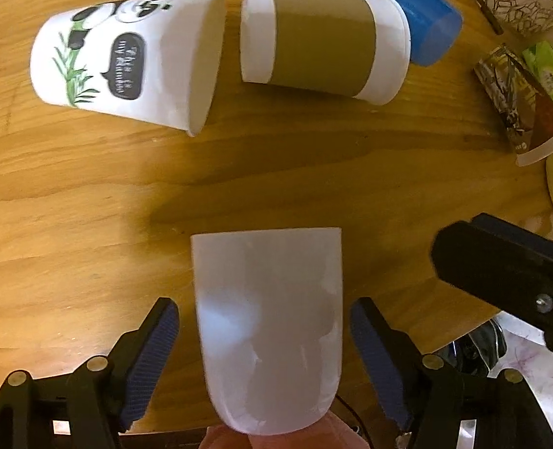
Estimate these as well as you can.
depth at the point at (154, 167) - 14.6 cm
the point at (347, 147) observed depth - 18.1 cm
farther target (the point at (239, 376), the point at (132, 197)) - The point at (132, 197)
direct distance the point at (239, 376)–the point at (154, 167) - 11.0 cm
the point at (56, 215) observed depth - 12.8 cm
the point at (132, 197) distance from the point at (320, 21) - 12.8 cm
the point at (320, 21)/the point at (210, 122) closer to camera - The point at (320, 21)
